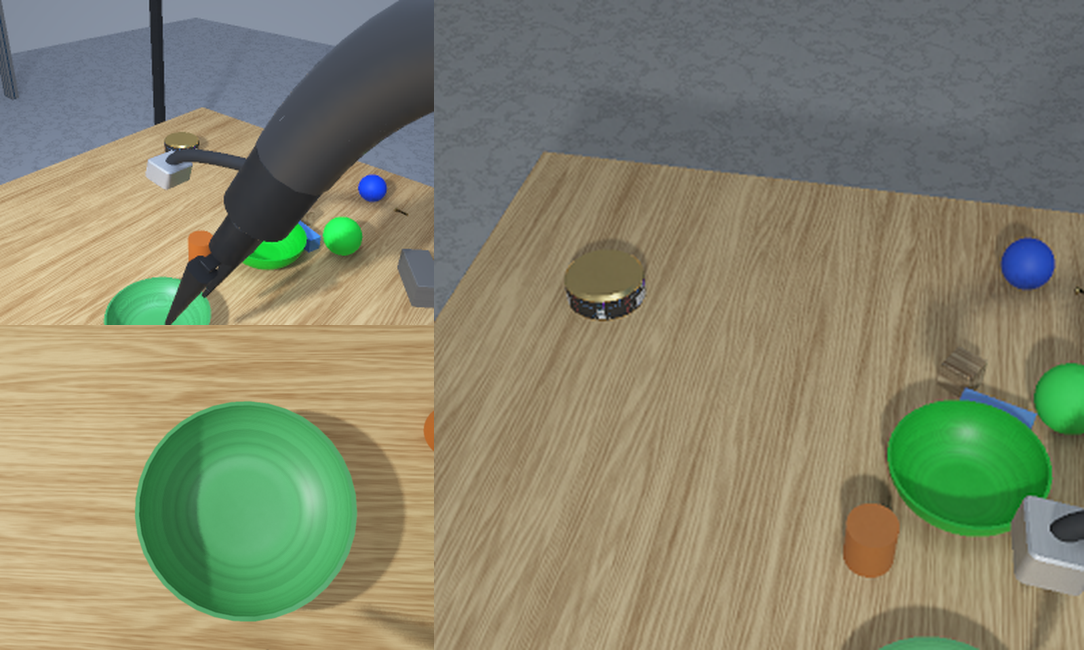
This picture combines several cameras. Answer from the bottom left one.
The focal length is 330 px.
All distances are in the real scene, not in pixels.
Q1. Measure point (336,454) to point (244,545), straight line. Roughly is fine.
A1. Approx. 0.09 meters.

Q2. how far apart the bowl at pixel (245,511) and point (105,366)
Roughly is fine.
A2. Approx. 0.17 meters.

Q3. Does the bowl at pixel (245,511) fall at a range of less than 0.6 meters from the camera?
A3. Yes.

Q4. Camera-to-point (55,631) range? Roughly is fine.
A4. Approx. 0.25 meters.

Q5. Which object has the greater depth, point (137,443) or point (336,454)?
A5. Point (137,443).

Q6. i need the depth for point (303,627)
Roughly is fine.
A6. Approx. 0.24 meters.

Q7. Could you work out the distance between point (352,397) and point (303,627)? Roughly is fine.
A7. Approx. 0.18 meters.

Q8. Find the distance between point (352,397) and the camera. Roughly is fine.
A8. Approx. 0.26 meters.

